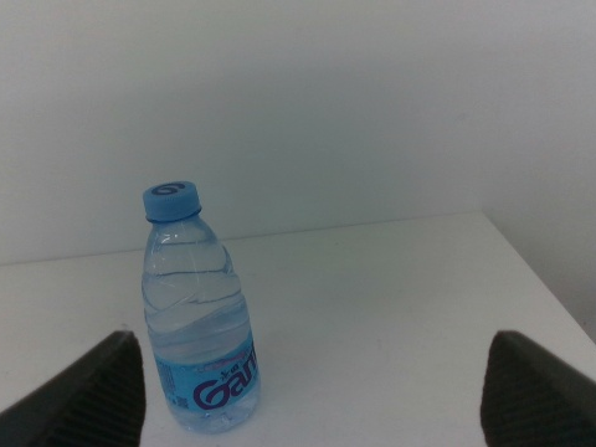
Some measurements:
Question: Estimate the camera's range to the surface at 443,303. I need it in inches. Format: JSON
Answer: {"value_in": 19.2}

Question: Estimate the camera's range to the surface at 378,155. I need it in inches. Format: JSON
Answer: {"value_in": 24.9}

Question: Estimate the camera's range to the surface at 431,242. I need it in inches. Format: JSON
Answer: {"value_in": 23.8}

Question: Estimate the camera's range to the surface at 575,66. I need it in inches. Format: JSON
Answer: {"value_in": 23.5}

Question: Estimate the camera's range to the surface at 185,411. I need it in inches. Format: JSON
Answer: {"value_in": 14.1}

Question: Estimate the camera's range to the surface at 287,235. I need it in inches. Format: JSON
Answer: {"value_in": 26.1}

